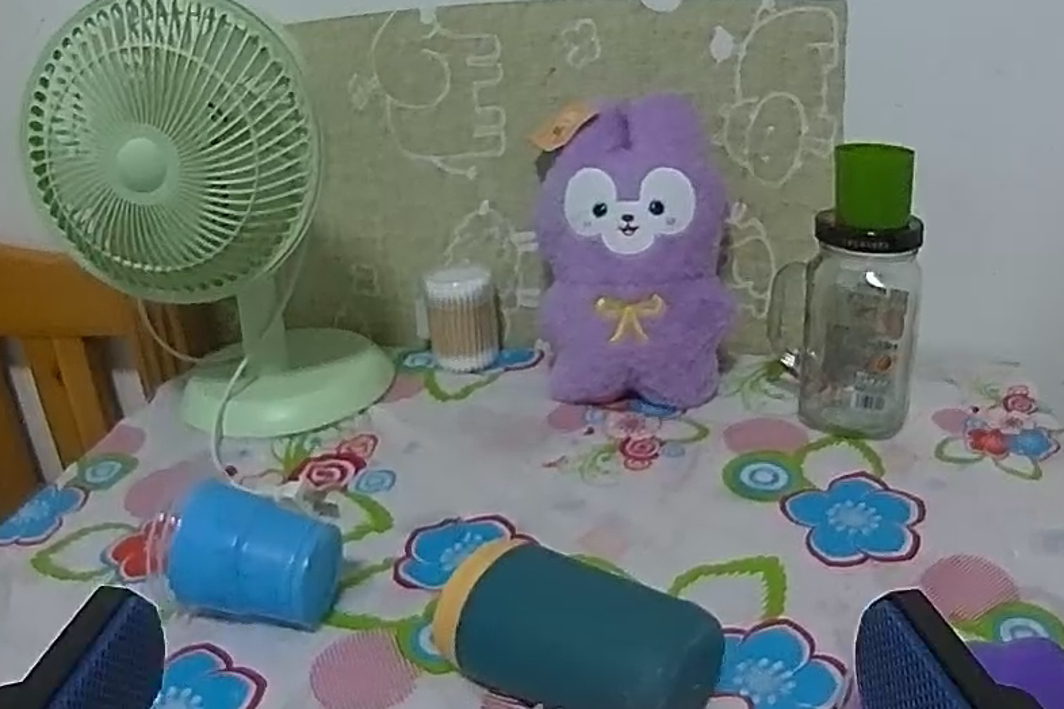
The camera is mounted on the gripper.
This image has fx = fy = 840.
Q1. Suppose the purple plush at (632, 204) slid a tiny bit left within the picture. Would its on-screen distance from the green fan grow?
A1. No

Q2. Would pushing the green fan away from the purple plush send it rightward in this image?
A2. No

